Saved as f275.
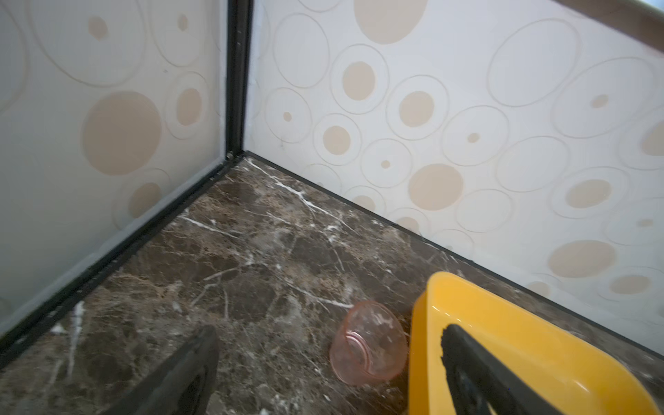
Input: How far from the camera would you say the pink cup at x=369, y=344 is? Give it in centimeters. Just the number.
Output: 31.0
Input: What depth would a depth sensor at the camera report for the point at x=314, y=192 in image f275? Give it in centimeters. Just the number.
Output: 49.5
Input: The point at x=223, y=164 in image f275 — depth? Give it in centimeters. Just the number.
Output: 50.3
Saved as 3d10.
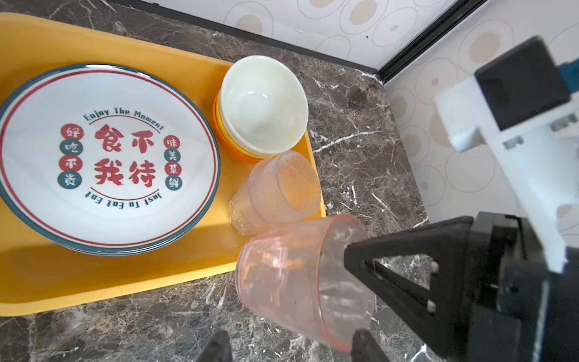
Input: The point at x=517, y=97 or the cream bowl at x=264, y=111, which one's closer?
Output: point at x=517, y=97
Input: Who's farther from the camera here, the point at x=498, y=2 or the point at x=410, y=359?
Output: point at x=498, y=2
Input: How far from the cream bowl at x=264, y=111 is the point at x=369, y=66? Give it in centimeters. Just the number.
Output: 49.2
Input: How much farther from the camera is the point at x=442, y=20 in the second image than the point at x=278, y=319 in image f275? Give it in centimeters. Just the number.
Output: 33.2
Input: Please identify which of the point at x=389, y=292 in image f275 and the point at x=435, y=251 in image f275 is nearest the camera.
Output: point at x=389, y=292 in image f275
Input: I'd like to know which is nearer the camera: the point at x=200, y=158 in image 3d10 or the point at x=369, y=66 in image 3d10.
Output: point at x=200, y=158 in image 3d10
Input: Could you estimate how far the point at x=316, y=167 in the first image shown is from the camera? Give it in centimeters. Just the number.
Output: 52.5
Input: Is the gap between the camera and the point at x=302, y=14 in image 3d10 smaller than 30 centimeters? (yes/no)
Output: No.
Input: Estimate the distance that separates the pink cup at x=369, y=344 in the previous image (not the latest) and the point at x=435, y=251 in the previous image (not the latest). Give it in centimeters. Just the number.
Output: 27.1
